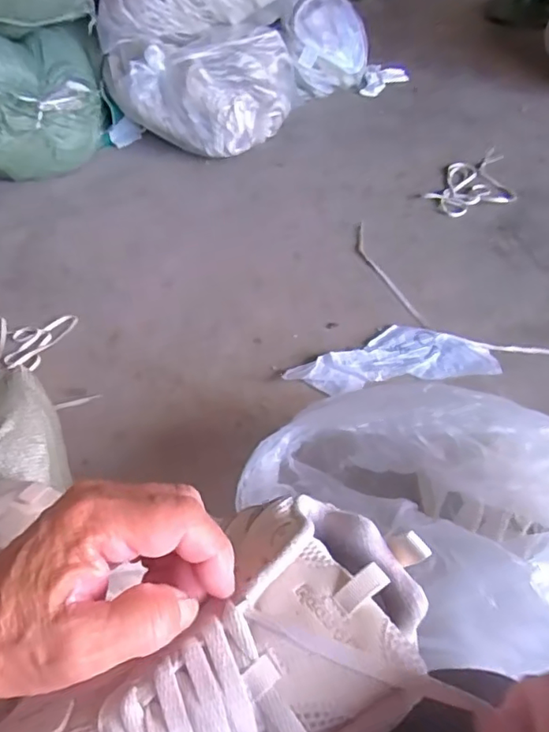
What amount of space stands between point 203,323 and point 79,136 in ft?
2.23

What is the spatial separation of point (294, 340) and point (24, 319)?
50.3 cm

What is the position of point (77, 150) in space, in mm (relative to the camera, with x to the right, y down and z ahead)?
(-478, -524, 1369)

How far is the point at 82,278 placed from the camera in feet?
3.71

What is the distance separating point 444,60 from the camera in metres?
1.63

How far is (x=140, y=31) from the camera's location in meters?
1.42

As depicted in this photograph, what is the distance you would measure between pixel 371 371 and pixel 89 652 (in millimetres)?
714

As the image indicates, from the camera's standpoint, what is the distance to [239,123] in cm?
128.6

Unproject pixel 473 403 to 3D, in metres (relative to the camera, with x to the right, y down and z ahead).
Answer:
(0.208, 0.039, 0.590)

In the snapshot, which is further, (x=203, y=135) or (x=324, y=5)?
(x=324, y=5)

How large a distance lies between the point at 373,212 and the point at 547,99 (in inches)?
26.58

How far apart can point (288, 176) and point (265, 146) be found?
13.3cm

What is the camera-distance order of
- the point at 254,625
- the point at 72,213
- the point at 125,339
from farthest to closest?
the point at 72,213 → the point at 125,339 → the point at 254,625

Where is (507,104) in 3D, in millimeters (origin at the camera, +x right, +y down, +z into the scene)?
(586, -657, 1418)

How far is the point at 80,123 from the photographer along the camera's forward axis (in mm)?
1329

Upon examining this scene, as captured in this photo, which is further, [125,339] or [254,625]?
[125,339]

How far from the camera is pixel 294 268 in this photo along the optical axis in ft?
3.52

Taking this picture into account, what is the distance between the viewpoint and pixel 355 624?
0.24m

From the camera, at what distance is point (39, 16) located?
49.93 inches

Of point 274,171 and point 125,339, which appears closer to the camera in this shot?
point 125,339

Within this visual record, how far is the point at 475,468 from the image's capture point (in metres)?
0.56

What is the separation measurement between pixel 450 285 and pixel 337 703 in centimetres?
88.9

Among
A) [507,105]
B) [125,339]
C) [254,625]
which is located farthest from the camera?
[507,105]
